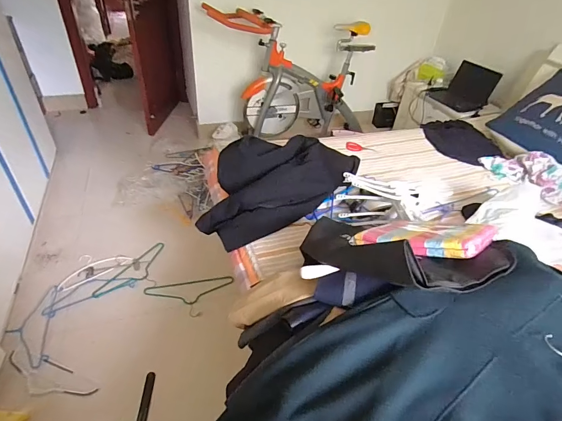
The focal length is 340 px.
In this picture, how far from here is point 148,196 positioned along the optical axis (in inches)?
86.19

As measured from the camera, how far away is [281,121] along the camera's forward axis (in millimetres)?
2716

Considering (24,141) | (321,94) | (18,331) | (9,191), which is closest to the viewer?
(18,331)

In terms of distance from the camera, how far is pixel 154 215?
2.092 m

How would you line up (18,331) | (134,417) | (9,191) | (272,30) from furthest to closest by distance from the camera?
(272,30)
(9,191)
(18,331)
(134,417)

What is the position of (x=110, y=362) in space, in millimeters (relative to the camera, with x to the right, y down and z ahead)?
(-696, 621, 1410)

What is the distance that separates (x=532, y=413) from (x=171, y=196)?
78.94 inches

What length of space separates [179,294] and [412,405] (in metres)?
1.254

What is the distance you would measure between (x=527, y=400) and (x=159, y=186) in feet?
6.849

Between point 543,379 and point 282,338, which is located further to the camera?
point 282,338

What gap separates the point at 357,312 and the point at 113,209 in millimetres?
1797

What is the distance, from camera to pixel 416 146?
203.5 cm

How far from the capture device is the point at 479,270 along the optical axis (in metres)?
0.839

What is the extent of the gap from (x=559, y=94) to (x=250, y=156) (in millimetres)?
1814

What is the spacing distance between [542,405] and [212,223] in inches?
41.87

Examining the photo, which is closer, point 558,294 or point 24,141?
point 558,294

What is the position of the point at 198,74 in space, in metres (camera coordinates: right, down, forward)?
(-0.626, -1.035, 2.628)

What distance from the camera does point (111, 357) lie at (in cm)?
142.5

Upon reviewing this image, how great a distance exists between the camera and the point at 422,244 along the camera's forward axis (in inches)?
35.67

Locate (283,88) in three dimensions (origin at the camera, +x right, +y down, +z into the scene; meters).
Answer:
(0.015, -0.906, 2.561)

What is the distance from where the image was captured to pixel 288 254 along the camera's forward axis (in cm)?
119.0

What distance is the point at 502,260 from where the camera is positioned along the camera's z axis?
32.51 inches
